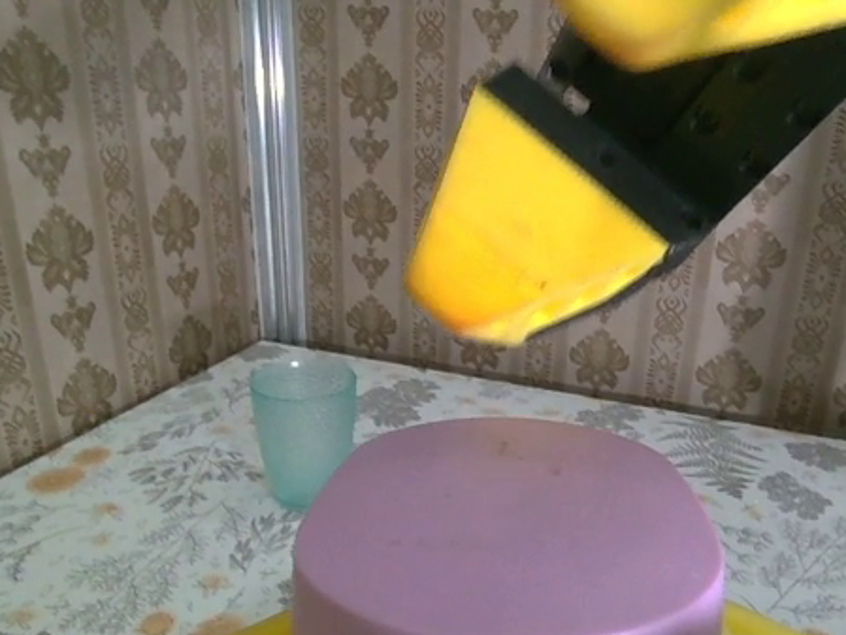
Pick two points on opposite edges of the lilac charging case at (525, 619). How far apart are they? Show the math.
Physical span ≈ 3.5 cm
Opposite edges: (294, 619), (720, 619)
Span in the image = 720 - 294 = 426 px
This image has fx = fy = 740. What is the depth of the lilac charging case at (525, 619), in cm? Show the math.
Distance = focal length × physical span / span in the image = 740 × 3.5 / 426 = 6.1 cm
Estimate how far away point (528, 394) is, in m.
0.783
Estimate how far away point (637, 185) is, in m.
0.173
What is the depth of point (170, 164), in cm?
72.1
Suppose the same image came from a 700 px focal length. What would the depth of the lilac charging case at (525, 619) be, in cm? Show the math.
Distance = focal length × physical span / span in the image = 700 × 3.5 / 426 = 5.8 cm
